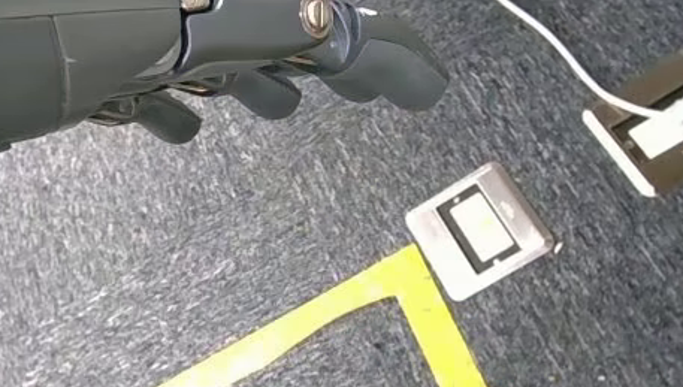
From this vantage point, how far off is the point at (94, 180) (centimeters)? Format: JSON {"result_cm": 94.0}
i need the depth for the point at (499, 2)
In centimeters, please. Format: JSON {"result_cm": 82.7}
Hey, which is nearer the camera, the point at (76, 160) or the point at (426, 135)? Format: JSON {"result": "point at (426, 135)"}
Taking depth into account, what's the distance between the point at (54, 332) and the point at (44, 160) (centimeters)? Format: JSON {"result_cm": 29.6}
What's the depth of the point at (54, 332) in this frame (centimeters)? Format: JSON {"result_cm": 86.0}
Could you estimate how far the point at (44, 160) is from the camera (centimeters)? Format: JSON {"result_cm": 99.6}
